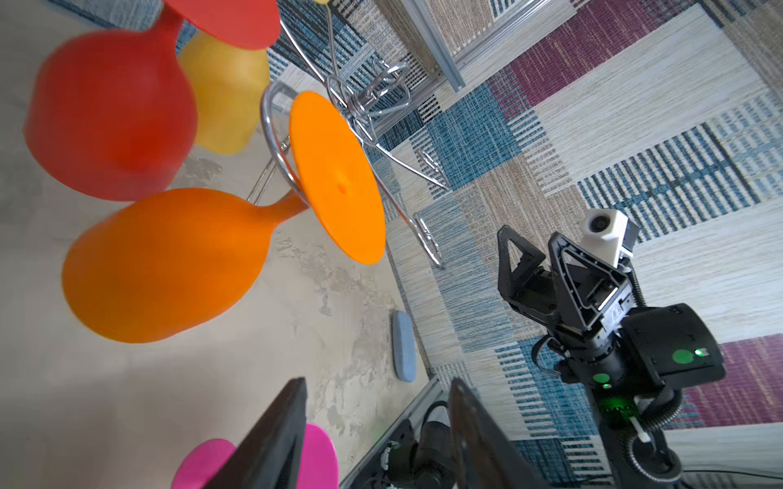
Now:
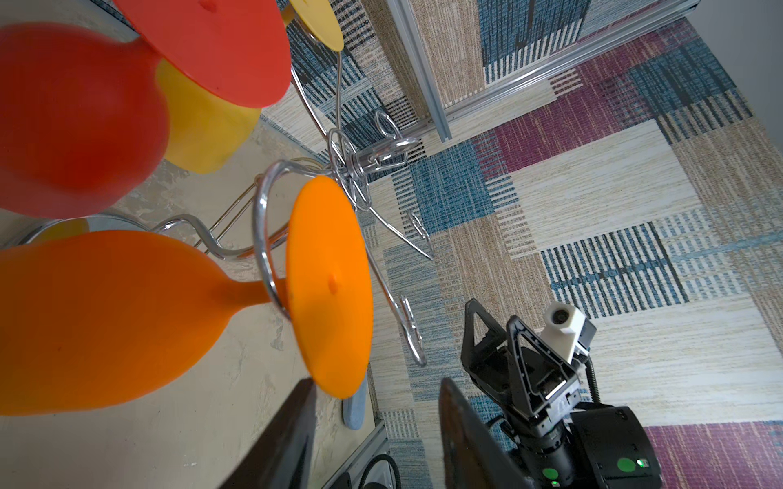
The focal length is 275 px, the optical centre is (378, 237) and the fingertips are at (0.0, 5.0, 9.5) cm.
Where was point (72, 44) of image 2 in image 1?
[110, 38]
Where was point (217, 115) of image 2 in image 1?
[233, 95]
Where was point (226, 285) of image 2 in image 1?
[262, 211]
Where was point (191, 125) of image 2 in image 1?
[214, 110]
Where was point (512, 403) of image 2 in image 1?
[562, 322]
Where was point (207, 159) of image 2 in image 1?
[233, 139]
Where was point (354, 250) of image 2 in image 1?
[356, 159]
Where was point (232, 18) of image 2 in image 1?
out of view
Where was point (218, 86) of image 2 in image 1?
[220, 31]
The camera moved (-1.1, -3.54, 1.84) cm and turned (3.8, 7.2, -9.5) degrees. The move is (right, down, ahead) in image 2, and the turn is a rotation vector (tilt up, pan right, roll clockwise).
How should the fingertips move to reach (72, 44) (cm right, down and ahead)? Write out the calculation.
Same point in image 1: (110, 38)
Lens distortion: small
Without the rotation = (110, 38) rotated by (-3.8, -7.2, 9.5) degrees = (92, -6)
Shift in y = -6 - 44 = -50 px
Pixels from centre = -6 - 237 = -243 px
Depth = (focal length * move down - pixels from centre * move ahead) / shift = (275 * (-3.54) - (-243) * 1.84) / (-50) = (-973.5 - (-447.12)) / (-50) = -526.38 / (-50) = 10.5 cm
Right of the camera ≈ -11.8 cm
Down from the camera ≈ -7.0 cm
Offset = (right, down, depth) - fingertips = (-11.8, -7.0, 10.5) - (0.0, 5.0, 9.5) = (-11.8, -12.0, 1.0) cm
Between the fingers? no
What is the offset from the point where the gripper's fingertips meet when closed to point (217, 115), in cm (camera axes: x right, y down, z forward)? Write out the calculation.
Same point in image 1: (233, 95)
Lens distortion: small
Without the rotation = (233, 95) rotated by (-3.8, -7.2, 9.5) degrees = (218, 83)
Shift in y = 83 - 115 = -32 px
Pixels from centre = 83 - 237 = -154 px
Depth = (focal length * move down - pixels from centre * move ahead) / shift = (275 * (-3.54) - (-154) * 1.84) / (-32) = (-973.5 - (-283.36)) / (-32) = -690.14 / (-32) = 21.6 cm
Right of the camera ≈ -12.7 cm
Down from the camera ≈ -9.0 cm
Offset = (right, down, depth) - fingertips = (-12.7, -9.0, 21.6) - (0.0, 5.0, 9.5) = (-12.7, -14.0, 12.1) cm
Between the fingers? no
